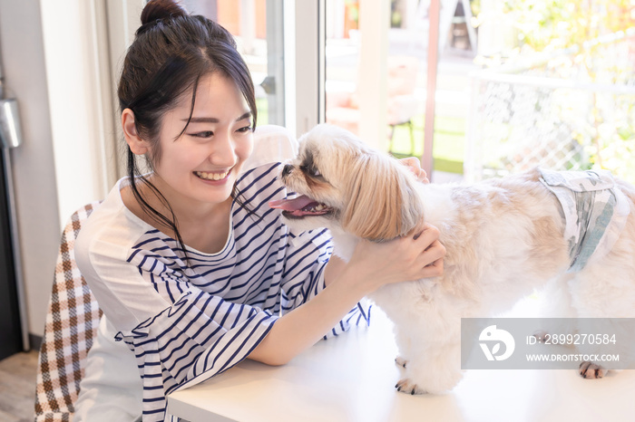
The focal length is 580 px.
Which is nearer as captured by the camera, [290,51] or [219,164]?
[219,164]

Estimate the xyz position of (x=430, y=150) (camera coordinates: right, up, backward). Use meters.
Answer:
(0.52, 0.28, -2.67)

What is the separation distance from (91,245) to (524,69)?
2.32m

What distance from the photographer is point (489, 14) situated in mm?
2793

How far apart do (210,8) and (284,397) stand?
1789 millimetres

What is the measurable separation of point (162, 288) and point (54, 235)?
1.57 meters

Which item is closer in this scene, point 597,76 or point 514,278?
point 514,278

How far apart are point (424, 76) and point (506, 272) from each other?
2.58 m

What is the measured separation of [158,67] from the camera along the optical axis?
112 cm

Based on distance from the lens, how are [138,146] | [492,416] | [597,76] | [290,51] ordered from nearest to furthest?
[492,416], [138,146], [290,51], [597,76]

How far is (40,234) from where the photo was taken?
2.50m

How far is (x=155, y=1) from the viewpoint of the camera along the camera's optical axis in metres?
1.24

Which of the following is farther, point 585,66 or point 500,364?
point 585,66

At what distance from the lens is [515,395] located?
1.04 metres

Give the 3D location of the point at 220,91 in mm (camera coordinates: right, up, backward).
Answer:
(-184, 227, -1114)

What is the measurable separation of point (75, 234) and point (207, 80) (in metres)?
0.63

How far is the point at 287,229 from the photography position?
1349 mm

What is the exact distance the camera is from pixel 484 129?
2859 mm

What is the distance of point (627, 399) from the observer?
1.01 metres

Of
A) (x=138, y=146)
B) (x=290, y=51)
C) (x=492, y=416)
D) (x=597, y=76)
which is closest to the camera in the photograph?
(x=492, y=416)

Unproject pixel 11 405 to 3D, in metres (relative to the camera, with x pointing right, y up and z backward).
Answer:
(-1.21, -0.77, -2.31)

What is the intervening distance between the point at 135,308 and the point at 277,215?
39 cm

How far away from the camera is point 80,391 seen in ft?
4.52
